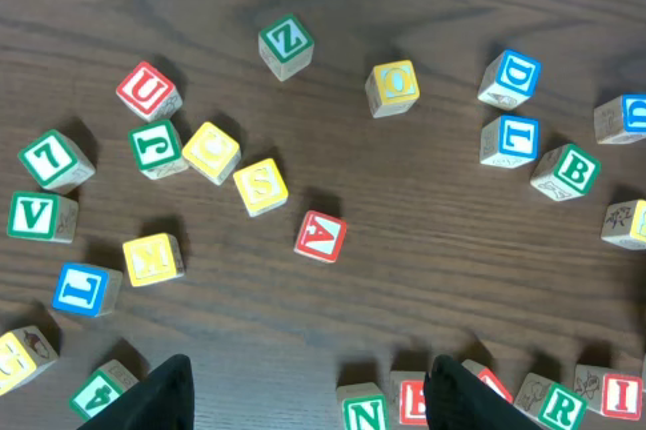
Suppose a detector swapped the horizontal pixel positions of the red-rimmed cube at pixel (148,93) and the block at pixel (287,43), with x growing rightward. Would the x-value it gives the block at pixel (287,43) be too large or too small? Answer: too small
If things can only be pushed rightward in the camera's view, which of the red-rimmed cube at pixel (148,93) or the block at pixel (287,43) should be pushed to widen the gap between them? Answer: the block
